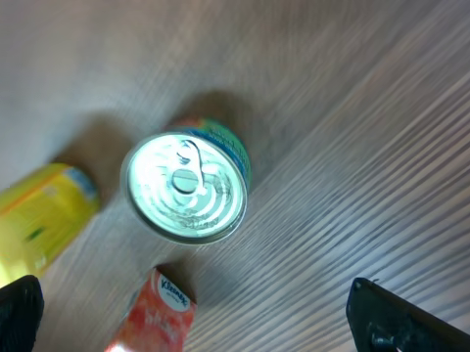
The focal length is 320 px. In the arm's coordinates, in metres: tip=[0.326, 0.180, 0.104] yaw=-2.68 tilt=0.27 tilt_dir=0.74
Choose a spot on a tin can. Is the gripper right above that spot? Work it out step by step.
Tin can: at (0, 244)
Going straight down, the gripper lands at: (238, 160)
Gap right in the image: about -0.116 m
Gap up in the image: about -0.038 m
Image right, in the arm's axes = (cos(yaw), sin(yaw)) = (cos(-2.68), sin(-2.68)) = (-0.895, -0.445)
Image up, in the arm's axes = (-sin(yaw), cos(yaw)) = (0.445, -0.895)
Move = gap right * image right + gap up * image up = -0.116 * (-0.895, -0.445) + (-0.038) * (0.445, -0.895) = (0.087, 0.086) m
Target = tip + move = (0.326, 0.180) + (0.087, 0.086) = (0.413, 0.266) m
Length of the move = sqrt(0.087^2 + 0.086^2) = 0.122 m
Lined up (within 0.02 m)? 0.122 >= 0.02, so no
